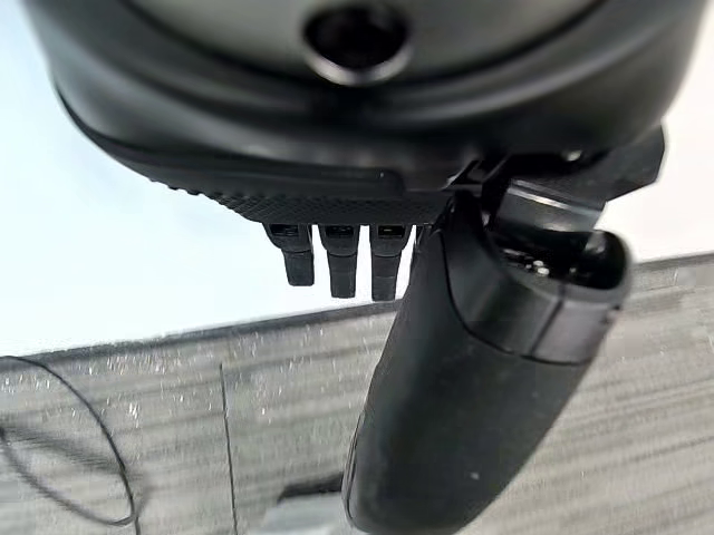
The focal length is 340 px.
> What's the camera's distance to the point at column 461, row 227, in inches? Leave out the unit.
2.5
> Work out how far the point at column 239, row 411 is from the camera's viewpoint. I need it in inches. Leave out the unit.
21.9
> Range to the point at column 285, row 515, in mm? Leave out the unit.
532
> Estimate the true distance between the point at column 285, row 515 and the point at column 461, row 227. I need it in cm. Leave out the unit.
62.2
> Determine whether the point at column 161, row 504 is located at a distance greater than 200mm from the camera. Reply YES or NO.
YES
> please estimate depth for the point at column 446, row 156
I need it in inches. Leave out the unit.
2.1
